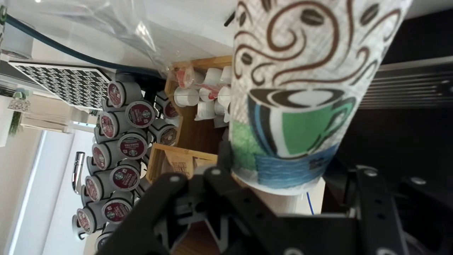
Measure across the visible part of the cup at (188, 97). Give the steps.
True size ~ 4.0 cm
Endpoints: (174, 97), (199, 97)
Size in the image = 199 - 174 = 25 px
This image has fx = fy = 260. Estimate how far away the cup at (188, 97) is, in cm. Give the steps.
Depth = focal length * true size / size in the image = 260 * 4.0 / 25 = 41.6 cm
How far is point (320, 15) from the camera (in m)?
0.08
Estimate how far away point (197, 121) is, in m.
0.45
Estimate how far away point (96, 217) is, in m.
0.47
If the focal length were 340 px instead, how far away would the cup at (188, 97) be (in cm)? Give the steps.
Depth = focal length * true size / size in the image = 340 * 4.0 / 25 = 54.4 cm
